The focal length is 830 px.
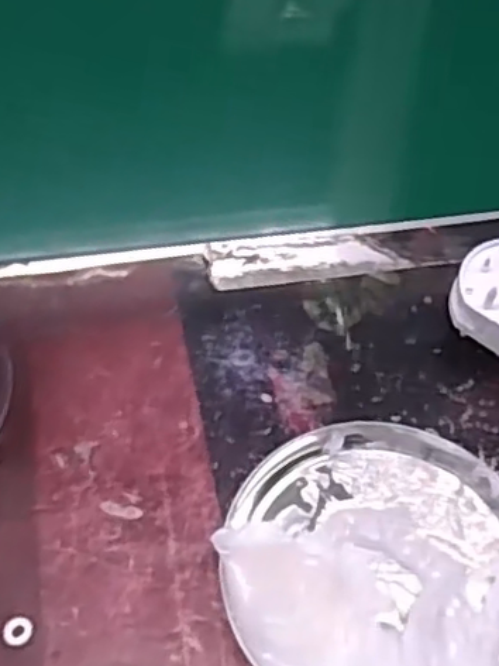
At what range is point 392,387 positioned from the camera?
405mm

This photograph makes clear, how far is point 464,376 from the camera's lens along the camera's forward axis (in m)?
0.410

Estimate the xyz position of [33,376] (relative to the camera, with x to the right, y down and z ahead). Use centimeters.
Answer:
(-10.4, 2.1, 40.3)

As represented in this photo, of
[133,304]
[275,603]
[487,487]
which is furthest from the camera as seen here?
[133,304]

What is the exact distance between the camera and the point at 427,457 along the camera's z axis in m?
0.379

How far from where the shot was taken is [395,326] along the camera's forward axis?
432 millimetres

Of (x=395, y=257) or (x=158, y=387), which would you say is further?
(x=395, y=257)

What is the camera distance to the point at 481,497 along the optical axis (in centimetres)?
36.9

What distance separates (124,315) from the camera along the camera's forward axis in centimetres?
42.9

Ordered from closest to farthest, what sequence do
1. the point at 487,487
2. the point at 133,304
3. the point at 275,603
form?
the point at 275,603 → the point at 487,487 → the point at 133,304

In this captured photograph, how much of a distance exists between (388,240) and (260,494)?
182 mm

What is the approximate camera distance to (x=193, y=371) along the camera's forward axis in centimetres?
40.7

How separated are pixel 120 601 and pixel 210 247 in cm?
20.1

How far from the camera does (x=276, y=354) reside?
418mm

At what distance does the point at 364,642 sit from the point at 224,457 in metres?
0.102

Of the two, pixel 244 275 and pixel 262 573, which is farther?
pixel 244 275

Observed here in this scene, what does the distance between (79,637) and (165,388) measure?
0.393 feet

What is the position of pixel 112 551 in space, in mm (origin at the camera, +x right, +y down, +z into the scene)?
(-57, 90, 349)

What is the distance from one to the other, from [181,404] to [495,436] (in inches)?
5.81

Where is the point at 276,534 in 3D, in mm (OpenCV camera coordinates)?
(11, 78, 327)

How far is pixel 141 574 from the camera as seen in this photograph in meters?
0.343

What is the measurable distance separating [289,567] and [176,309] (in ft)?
0.525

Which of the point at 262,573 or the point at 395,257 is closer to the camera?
the point at 262,573
